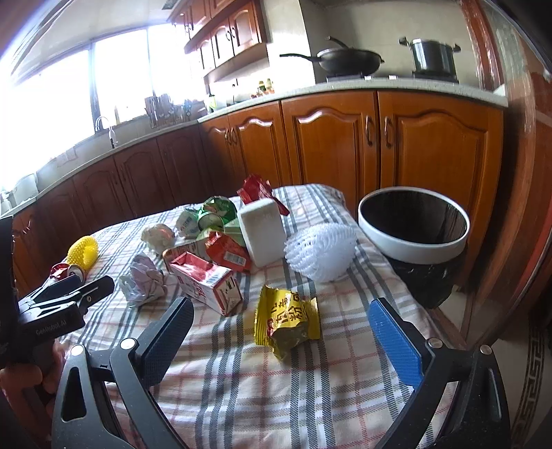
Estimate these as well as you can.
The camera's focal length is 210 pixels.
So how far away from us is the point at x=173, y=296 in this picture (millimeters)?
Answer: It's roughly 258 mm from the lens.
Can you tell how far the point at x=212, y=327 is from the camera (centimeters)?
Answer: The camera is 19.8 cm from the point at x=212, y=327.
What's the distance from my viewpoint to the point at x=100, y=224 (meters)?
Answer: It's 1.099 m away.
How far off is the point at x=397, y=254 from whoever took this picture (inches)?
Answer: Maybe 10.0 in.
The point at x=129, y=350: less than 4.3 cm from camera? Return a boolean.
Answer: False
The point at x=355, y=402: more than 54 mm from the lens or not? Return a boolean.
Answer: True
